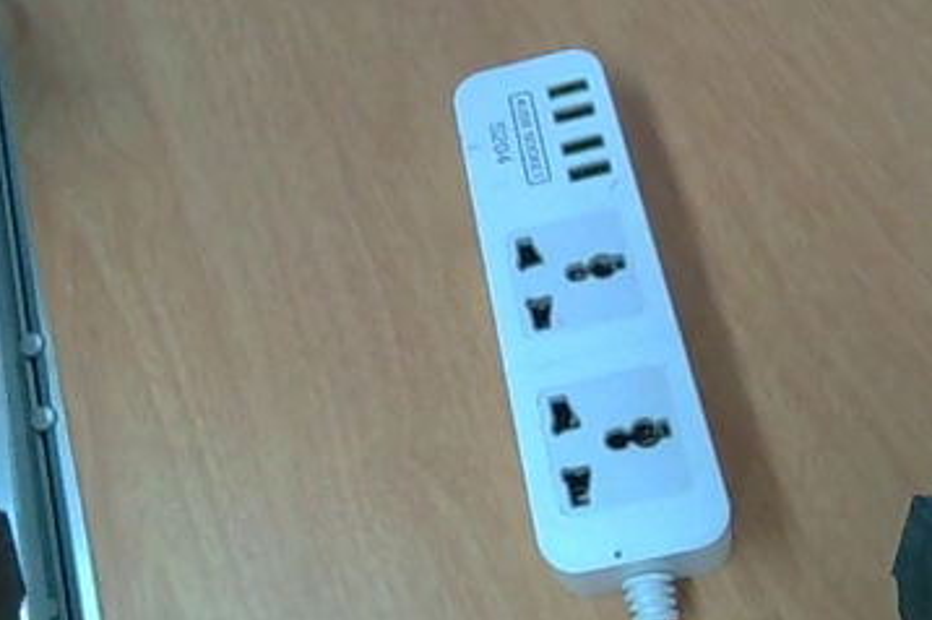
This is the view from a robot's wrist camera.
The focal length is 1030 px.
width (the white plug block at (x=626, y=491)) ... 5 centimetres
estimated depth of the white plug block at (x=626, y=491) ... 26 centimetres
